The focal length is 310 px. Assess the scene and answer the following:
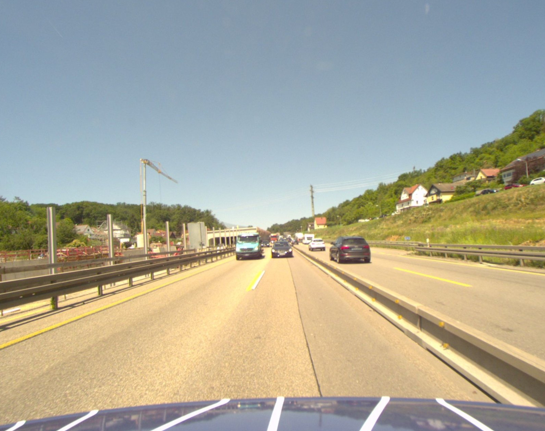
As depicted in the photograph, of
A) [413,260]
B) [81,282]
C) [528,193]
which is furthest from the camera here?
[528,193]

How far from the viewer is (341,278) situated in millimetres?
10065

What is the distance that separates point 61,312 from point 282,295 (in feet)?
19.4

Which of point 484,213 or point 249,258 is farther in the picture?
point 484,213

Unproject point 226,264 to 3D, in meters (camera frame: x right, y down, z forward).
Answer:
(-3.20, 3.55, 21.76)

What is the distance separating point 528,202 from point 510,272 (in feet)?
151

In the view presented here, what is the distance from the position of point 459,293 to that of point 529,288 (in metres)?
2.18

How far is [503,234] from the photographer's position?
24.0 metres

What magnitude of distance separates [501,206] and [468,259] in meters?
44.3

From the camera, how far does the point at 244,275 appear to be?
1490cm

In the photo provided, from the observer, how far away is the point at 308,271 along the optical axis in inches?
600

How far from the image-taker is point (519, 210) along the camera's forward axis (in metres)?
47.3

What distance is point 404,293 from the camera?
28.1ft

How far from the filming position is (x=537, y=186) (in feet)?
158

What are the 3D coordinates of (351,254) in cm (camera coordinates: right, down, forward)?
(419, 210, 1608)

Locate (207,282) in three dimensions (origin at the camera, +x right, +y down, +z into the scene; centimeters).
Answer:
(-272, 284, 1300)

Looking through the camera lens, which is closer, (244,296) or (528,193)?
(244,296)

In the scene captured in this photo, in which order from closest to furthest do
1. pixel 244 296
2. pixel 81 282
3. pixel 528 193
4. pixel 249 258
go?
1. pixel 244 296
2. pixel 81 282
3. pixel 249 258
4. pixel 528 193

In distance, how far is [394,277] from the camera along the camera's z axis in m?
12.2

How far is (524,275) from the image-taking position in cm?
1099

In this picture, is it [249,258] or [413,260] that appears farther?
[249,258]

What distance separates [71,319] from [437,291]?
955 cm

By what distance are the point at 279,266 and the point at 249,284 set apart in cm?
693
